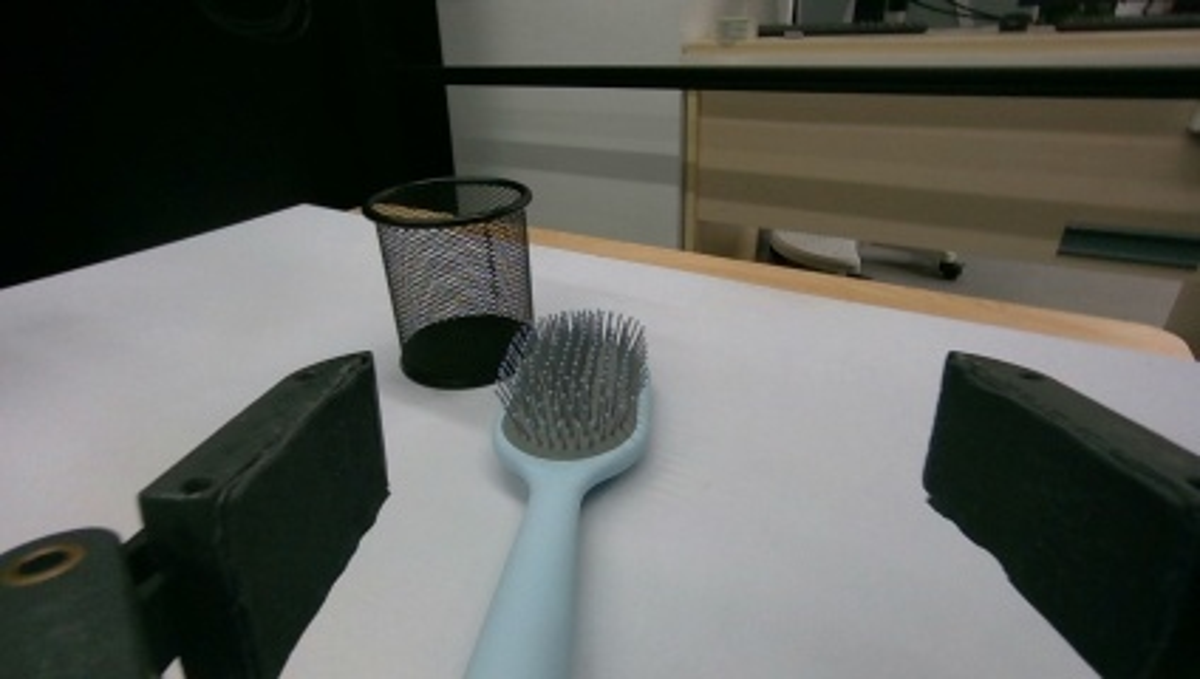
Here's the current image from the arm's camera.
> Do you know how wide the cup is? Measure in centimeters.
It's about 7.5 cm across.
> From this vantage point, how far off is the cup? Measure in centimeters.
Close to 30.1 cm.
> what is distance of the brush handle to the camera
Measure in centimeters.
Looks like 17.7 cm.
